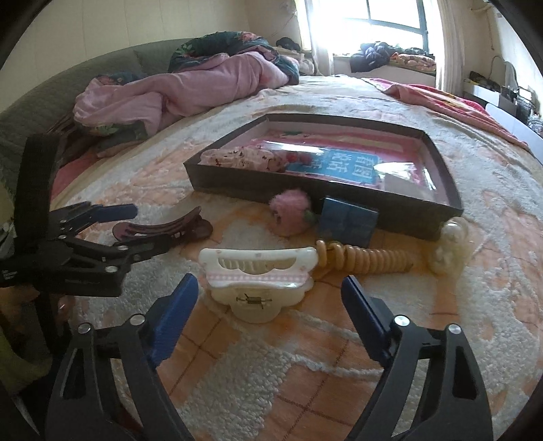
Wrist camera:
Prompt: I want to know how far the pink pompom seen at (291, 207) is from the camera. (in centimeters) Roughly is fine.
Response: 16cm

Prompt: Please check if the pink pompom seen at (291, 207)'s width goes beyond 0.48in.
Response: Yes

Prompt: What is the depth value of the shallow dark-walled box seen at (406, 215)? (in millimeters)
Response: 143mm

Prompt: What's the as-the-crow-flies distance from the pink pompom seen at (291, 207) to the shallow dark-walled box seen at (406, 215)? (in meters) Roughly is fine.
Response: 0.10m

